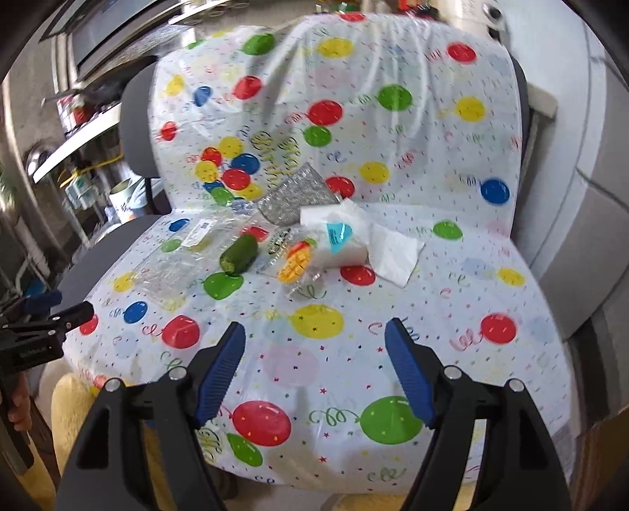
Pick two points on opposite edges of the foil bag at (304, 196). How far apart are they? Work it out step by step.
Physical size ~ 9.7 cm
Edges: (271, 223), (325, 180)
Size in pixels = sqrt((325 - 271)**2 + (223 - 180)**2) = 69 px
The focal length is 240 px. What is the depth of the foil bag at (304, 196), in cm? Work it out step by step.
Depth = focal length * physical size / size in pixels = 240 * 9.7 / 69 = 33.7 cm
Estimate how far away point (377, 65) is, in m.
0.25
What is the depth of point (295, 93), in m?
0.29
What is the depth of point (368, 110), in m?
0.29
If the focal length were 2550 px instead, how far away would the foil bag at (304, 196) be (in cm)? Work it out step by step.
Depth = focal length * physical size / size in pixels = 2550 * 9.7 / 69 = 358.5 cm
